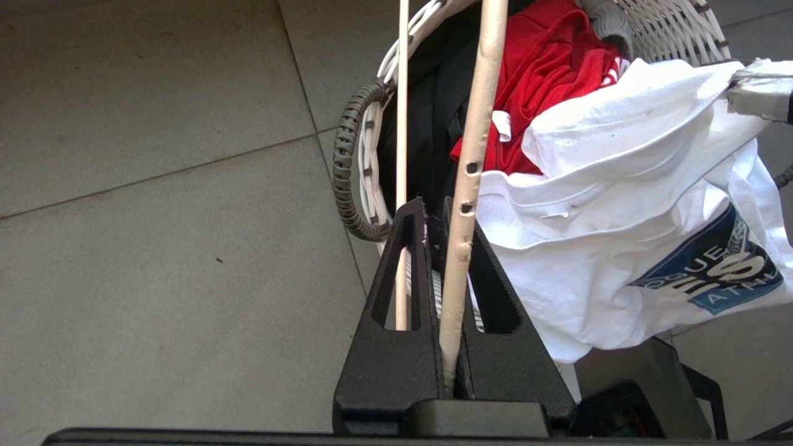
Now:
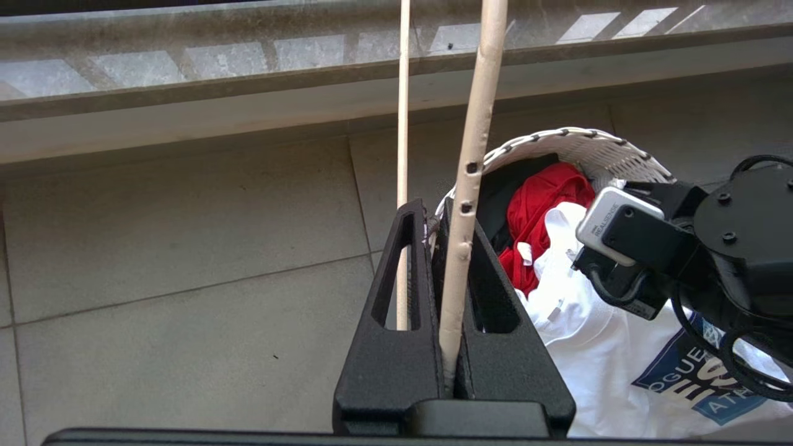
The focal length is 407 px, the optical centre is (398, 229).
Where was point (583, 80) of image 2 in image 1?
out of view
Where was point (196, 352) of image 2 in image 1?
[124, 263]
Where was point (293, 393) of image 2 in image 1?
[246, 296]
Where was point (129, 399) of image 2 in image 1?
[56, 319]
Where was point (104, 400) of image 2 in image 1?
[26, 323]
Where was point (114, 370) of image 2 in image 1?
[29, 291]
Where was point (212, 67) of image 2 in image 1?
out of view
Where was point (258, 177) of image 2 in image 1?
[156, 40]
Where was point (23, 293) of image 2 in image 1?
out of view
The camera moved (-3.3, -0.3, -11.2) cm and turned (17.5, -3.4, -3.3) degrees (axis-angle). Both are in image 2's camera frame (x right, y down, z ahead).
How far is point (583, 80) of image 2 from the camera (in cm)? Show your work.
Match in image 1: out of view, so can't triangulate
Depth ≈ 71.7 cm
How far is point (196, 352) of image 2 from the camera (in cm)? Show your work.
Match in image 1: (124, 263)
Lens distortion: small
With the camera's turn undone = (124, 263) rotated by (-17.5, 3.4, 3.3) degrees = (136, 375)
Shift in x = 136 − 196 = -60 px
Pixels from centre = 136 − 398 = -262 px
Depth = (focal length × move right − pixels from centre × move ahead) / shift = (407 × (-3.3) − (-262) × (-11.2)) / (-60) = (-1343.1 − 2934.4) / (-60) = -4277.5 / (-60) = 71.3 cm
